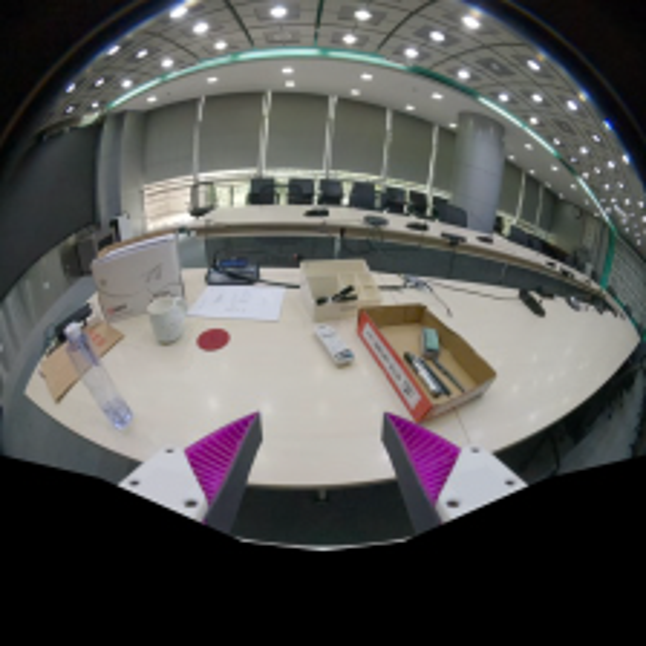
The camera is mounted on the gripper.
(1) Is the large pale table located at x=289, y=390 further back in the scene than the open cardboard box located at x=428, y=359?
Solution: no
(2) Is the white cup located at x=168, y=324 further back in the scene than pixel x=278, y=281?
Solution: no
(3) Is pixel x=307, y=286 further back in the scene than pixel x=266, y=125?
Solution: no
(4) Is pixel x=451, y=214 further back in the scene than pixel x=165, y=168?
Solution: no
